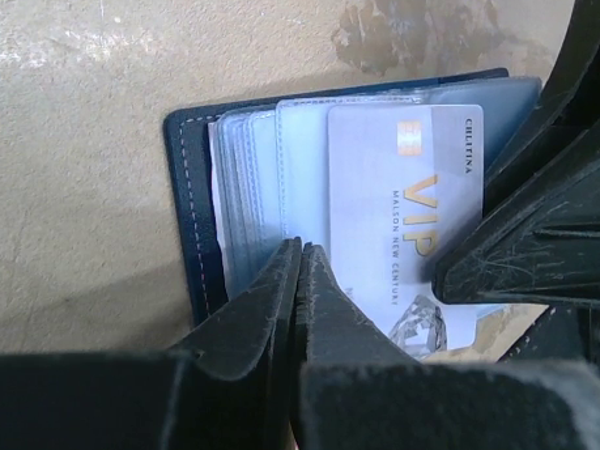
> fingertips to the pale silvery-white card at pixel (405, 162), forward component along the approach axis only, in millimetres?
Ignoring sideways offset, the pale silvery-white card at pixel (405, 162) is ahead of the fingertips along the approach axis by 29 mm.
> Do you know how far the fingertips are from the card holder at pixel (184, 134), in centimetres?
Distance from the claw tips to the card holder at pixel (184, 134) is estimated at 4.7 cm.
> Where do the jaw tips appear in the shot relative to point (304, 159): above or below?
The jaw tips appear below point (304, 159) in the shot.
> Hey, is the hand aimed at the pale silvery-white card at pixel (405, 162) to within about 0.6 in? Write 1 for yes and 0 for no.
0
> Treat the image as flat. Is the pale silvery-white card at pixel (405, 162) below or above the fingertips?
In the image, the pale silvery-white card at pixel (405, 162) is above the fingertips.
